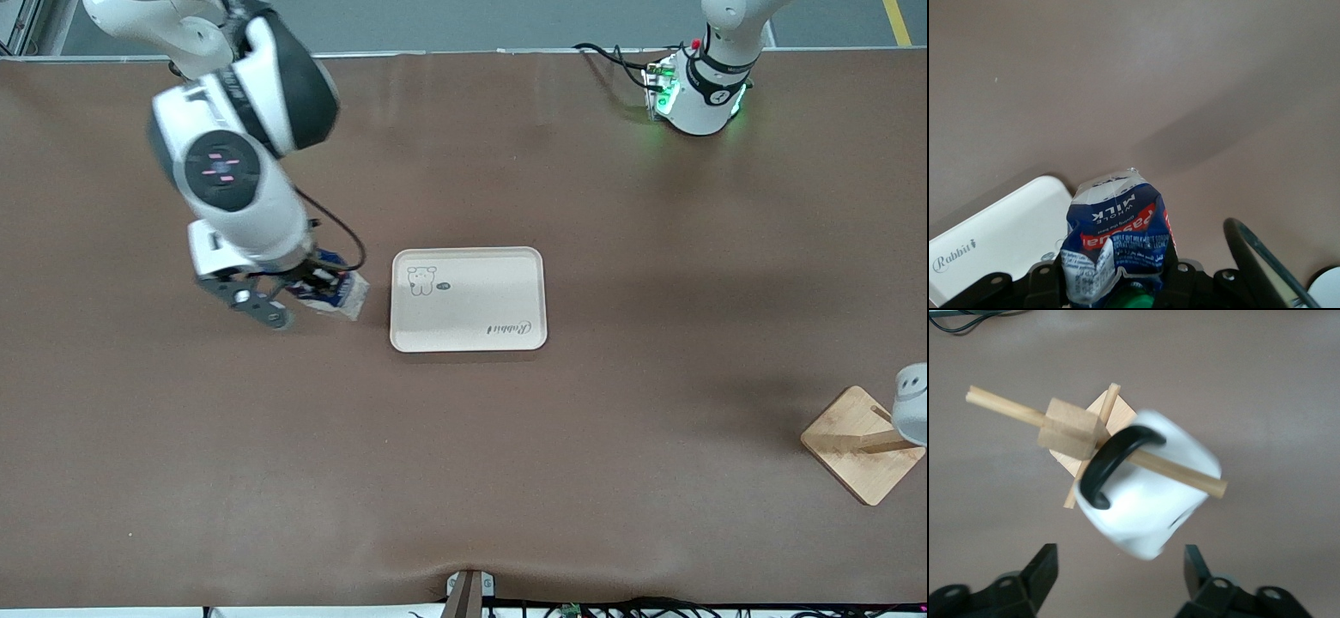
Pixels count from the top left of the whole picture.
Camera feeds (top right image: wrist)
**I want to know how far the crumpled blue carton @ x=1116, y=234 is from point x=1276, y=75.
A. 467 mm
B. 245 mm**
A

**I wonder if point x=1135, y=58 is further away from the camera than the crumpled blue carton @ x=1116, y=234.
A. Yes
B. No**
A

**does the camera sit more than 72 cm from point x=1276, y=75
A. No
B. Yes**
A

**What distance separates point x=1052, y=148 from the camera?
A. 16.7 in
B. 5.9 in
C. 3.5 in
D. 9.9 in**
A

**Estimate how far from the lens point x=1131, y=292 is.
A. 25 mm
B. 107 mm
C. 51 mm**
B

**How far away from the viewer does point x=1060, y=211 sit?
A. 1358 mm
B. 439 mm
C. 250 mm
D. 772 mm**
B

